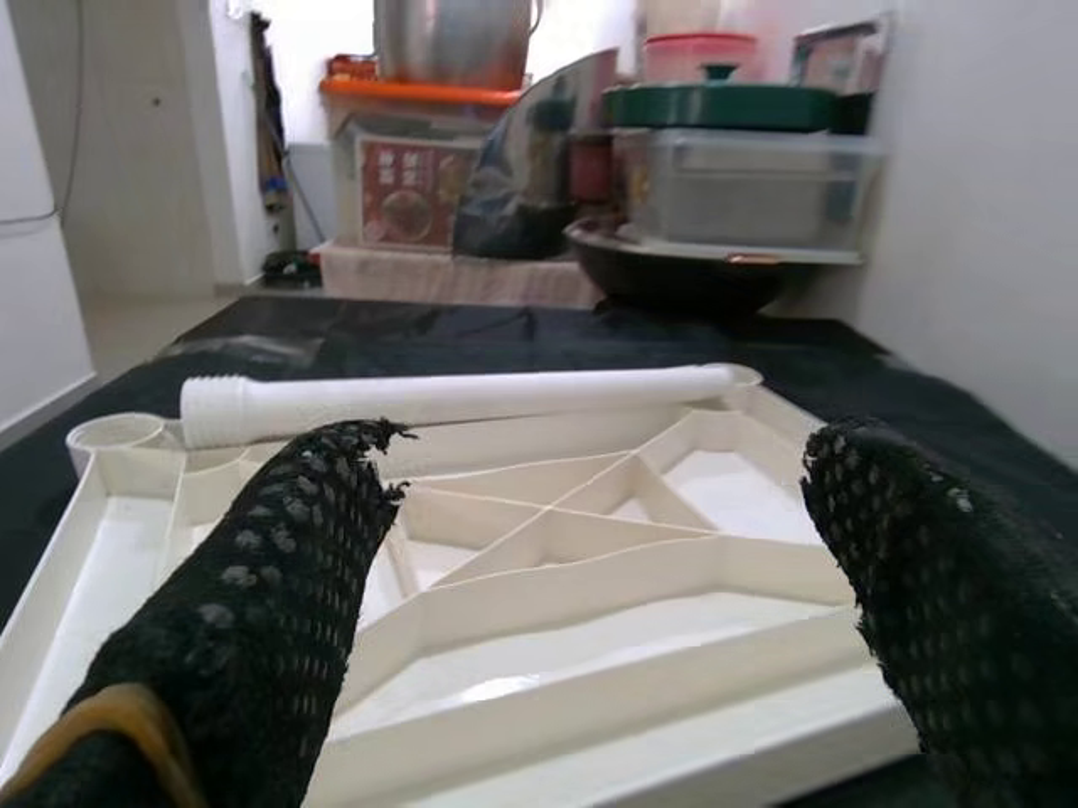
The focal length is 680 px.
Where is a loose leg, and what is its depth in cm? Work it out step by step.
Location: (457, 403)
Endpoints: (180, 415), (758, 374)
Span in the image = √((758 − 180)² + (415 − 374)²) = 579 px
True span ≈ 42.1 cm
Depth = focal length × true span / span in the image = 680 × 42.1 / 579 = 49.4 cm
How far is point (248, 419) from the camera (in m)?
0.408
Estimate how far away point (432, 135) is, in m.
1.136
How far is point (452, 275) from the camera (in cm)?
117.6
